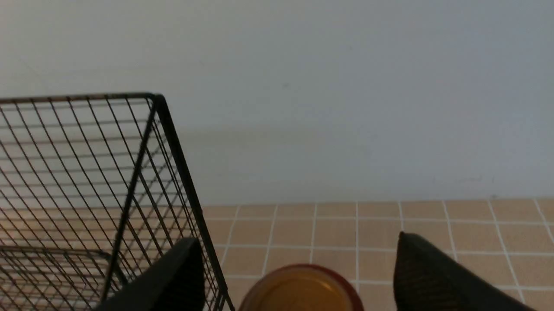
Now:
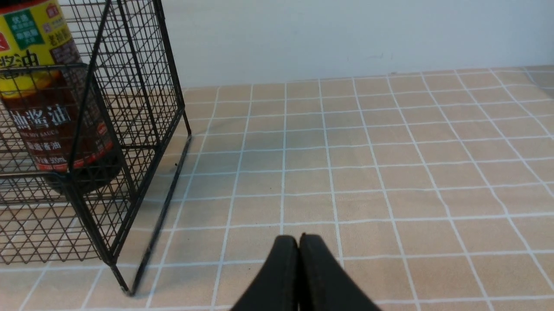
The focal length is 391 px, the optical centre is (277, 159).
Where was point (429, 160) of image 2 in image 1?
out of view
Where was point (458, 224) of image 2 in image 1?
out of view
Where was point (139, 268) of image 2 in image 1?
out of view
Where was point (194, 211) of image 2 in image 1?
out of view
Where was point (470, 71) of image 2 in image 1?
out of view
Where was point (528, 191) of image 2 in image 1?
out of view
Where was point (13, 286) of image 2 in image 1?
out of view
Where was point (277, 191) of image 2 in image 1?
out of view
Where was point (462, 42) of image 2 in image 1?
out of view
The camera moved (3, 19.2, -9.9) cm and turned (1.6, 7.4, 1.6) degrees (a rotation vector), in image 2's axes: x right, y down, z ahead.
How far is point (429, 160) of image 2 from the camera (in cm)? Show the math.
In image 1: out of view, so can't triangulate
Estimated depth: about 42.8 cm
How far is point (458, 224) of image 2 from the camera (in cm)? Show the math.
In image 1: out of view, so can't triangulate
Estimated depth: about 35.1 cm
